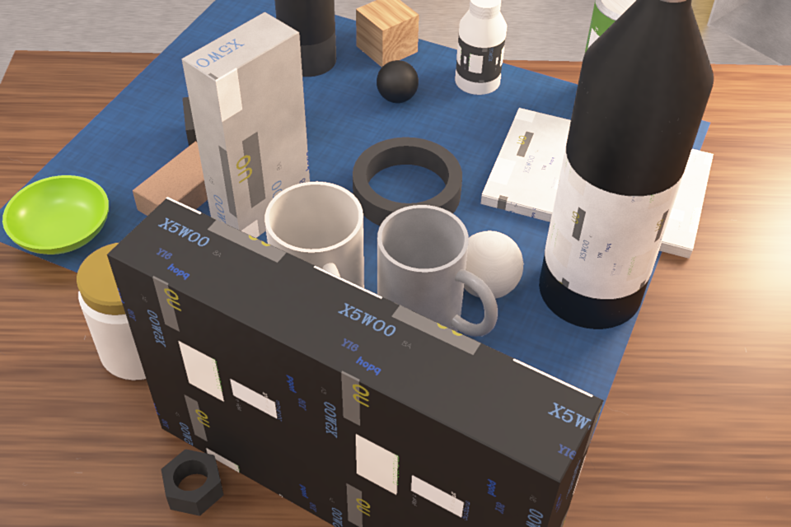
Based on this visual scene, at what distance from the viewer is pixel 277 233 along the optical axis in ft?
2.538

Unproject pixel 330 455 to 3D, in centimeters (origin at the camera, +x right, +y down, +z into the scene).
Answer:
(-4.1, 12.1, 60.6)

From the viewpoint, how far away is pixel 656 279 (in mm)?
837

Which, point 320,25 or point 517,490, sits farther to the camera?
point 320,25

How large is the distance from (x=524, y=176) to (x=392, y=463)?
0.407 metres

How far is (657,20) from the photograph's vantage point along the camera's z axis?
60.5cm

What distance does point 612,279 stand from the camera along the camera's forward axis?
75.2cm

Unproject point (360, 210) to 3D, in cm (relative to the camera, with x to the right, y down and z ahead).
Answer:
(-2.7, -4.1, 74.4)

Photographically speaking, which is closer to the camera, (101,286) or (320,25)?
(101,286)

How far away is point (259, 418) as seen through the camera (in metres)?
0.625

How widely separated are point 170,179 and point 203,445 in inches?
10.70

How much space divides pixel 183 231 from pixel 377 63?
490 millimetres

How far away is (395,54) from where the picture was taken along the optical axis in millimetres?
1025

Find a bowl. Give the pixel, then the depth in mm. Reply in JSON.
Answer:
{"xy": [56, 214], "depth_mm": 871}

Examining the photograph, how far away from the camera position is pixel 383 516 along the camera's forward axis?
62.6 centimetres

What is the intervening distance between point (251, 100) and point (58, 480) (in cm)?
31.9

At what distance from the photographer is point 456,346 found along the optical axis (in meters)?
0.539

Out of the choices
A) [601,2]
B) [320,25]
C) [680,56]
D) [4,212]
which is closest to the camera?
[680,56]
